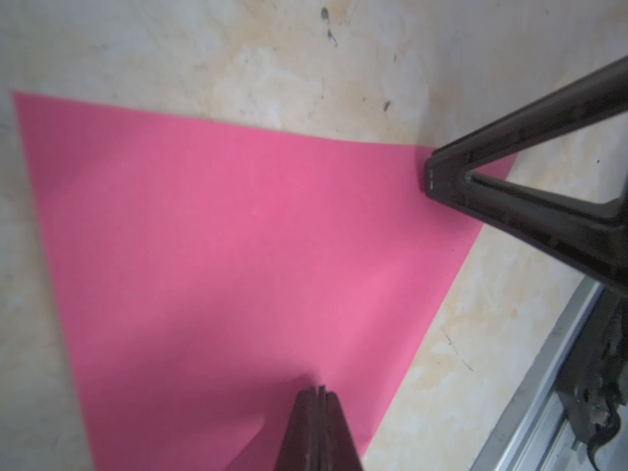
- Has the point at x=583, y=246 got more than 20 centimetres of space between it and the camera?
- no
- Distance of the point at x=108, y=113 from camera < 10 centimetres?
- yes
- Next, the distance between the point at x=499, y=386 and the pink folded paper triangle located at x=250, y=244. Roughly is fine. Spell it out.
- sixteen centimetres
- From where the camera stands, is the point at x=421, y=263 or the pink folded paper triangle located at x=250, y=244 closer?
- the pink folded paper triangle located at x=250, y=244
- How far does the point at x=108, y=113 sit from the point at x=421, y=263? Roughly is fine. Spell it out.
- twelve centimetres
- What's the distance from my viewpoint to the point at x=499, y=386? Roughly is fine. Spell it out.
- fifteen centimetres
